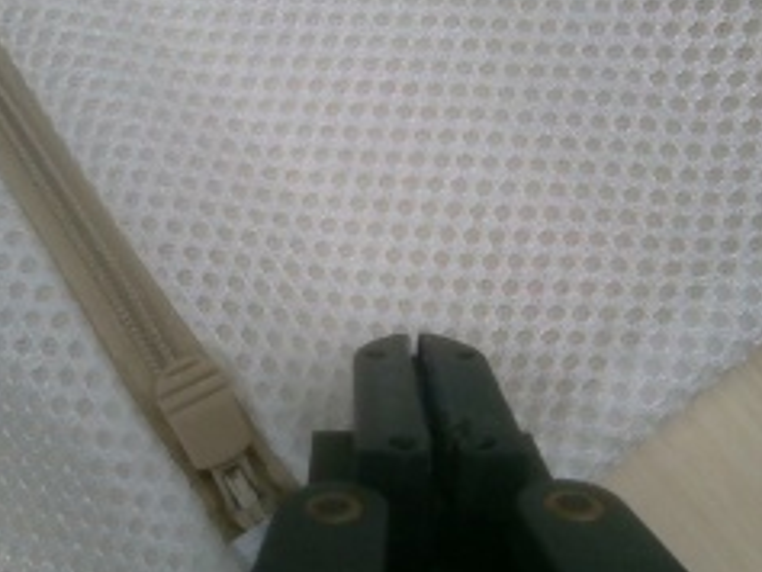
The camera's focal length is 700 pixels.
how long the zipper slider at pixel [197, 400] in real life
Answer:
25 millimetres.
